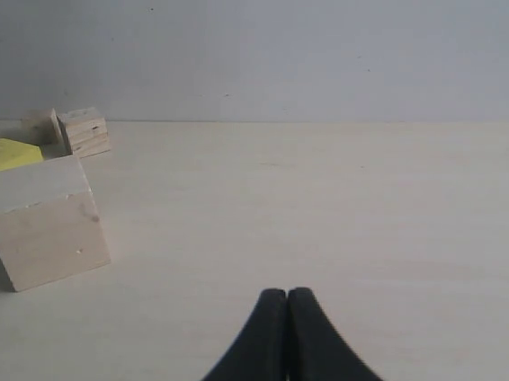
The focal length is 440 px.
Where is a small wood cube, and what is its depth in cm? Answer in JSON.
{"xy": [84, 129], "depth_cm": 57.9}
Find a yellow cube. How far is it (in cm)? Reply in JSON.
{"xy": [12, 153], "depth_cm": 47.8}
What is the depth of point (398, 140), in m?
0.627
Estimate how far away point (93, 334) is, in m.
0.342
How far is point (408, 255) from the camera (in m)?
0.415
